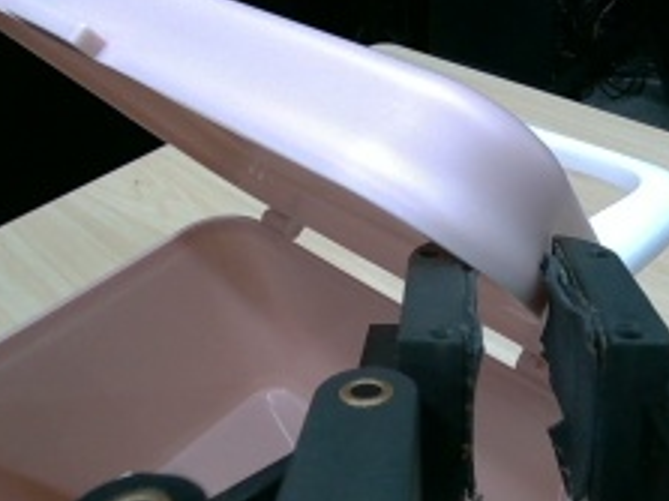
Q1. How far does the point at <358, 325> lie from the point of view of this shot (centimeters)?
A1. Roughly 29.5 centimetres.

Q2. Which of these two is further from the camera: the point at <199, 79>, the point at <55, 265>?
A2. The point at <55, 265> is the farther one.

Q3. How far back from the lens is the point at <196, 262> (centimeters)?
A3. Estimated at 33.0 centimetres.

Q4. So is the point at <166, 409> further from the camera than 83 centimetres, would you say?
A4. no

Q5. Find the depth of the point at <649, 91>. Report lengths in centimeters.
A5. It's 185.4 centimetres away.

